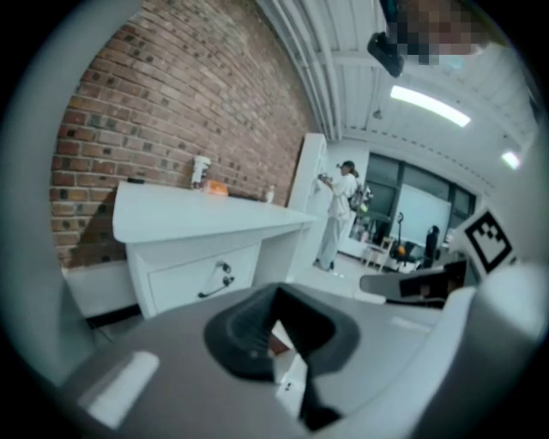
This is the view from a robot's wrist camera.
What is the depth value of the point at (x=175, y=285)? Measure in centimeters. The point at (x=175, y=285) sits about 18.4 centimeters away.
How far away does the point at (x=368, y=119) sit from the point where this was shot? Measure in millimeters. The camera is 1855 millimeters from the point at (x=368, y=119).
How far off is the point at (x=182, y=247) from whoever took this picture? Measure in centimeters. 18.1 centimeters, roughly.
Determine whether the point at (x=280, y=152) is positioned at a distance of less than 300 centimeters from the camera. Yes.
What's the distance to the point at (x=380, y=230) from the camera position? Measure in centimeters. I'd say 269.1 centimeters.
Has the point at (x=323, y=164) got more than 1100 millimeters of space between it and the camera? Yes.
